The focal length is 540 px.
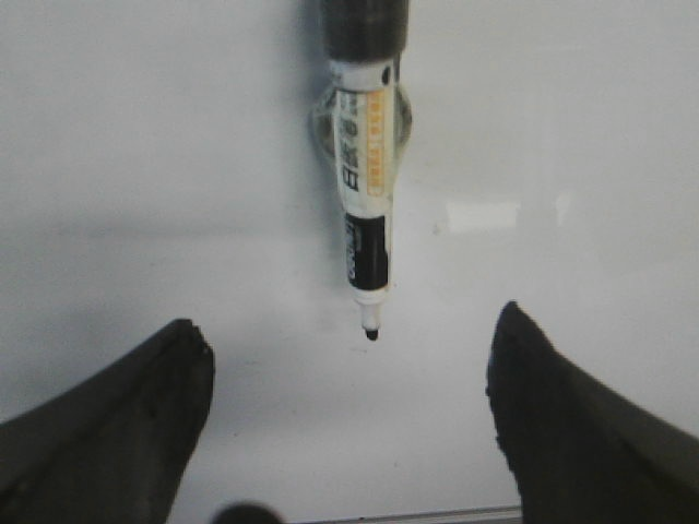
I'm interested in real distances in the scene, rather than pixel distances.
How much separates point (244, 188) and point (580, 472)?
11.9 centimetres

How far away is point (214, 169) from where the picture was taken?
0.527ft

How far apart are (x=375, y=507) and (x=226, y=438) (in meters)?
0.11

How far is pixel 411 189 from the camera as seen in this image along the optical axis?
0.559 ft

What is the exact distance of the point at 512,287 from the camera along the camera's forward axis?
0.20 m

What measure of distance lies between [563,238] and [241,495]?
0.22 m

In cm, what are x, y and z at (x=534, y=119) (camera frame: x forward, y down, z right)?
(15.7, -3.5, 5.3)

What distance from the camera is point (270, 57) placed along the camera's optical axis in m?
0.14

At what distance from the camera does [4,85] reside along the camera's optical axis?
0.462ft

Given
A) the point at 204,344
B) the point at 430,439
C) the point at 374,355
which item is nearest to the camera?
the point at 204,344

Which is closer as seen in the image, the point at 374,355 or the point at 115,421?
the point at 115,421

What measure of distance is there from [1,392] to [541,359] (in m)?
0.22

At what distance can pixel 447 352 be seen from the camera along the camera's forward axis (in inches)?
8.87

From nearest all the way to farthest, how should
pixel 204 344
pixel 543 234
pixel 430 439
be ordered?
pixel 204 344 → pixel 543 234 → pixel 430 439

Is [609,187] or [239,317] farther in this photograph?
[239,317]

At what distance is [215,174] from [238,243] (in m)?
0.03

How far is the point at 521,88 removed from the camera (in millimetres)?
150

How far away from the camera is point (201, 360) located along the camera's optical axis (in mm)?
113

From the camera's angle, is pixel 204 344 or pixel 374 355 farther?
pixel 374 355

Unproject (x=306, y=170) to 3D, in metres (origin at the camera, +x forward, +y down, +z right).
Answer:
(0.163, -0.021, -0.013)

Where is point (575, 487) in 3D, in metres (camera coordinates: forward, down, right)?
(0.082, 0.037, 0.034)

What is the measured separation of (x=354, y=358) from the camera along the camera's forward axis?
0.23 metres

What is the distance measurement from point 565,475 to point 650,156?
0.12 m
